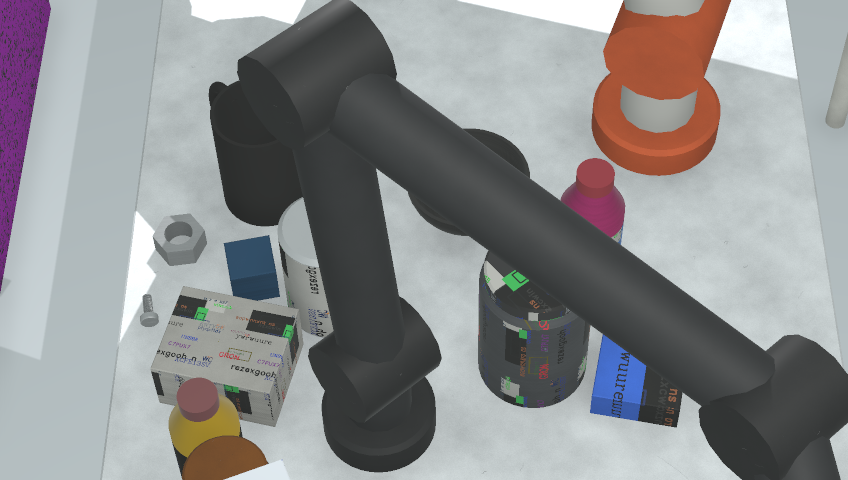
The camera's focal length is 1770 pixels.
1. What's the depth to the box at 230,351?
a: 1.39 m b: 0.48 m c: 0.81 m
a: 1.39 m
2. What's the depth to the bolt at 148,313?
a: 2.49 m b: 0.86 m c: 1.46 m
c: 1.46 m
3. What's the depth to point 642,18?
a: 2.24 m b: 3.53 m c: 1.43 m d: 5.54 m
c: 1.43 m
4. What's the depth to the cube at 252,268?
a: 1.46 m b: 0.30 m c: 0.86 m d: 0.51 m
a: 1.46 m
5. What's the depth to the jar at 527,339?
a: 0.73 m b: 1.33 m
b: 1.33 m
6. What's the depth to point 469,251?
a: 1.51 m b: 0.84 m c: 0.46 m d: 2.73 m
a: 1.51 m
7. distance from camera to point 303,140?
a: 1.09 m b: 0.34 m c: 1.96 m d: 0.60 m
a: 1.09 m
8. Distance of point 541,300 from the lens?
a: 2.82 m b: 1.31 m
b: 1.31 m
